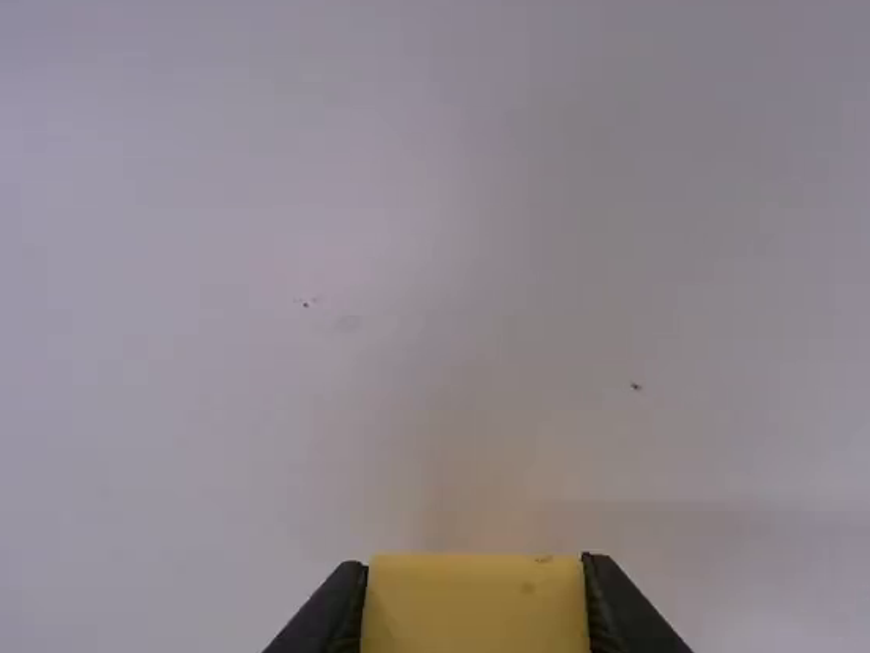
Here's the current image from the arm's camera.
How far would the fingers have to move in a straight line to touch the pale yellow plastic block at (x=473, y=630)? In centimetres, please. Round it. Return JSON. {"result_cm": 1}
